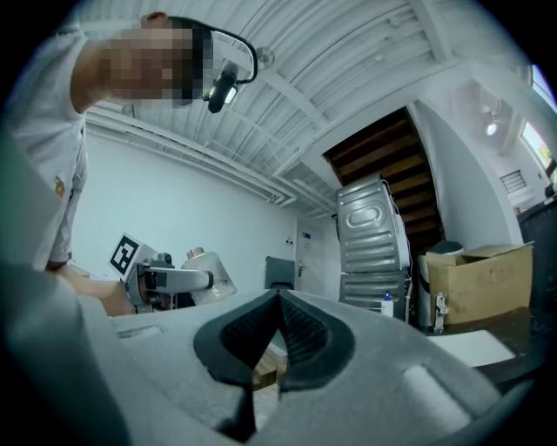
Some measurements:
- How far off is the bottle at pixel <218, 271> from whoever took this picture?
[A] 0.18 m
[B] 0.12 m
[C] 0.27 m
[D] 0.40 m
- [A] 0.18 m
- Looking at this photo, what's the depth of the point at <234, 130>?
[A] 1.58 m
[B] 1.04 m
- [A] 1.58 m
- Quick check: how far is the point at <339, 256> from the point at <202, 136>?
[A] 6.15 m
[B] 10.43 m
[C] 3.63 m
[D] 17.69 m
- [C] 3.63 m
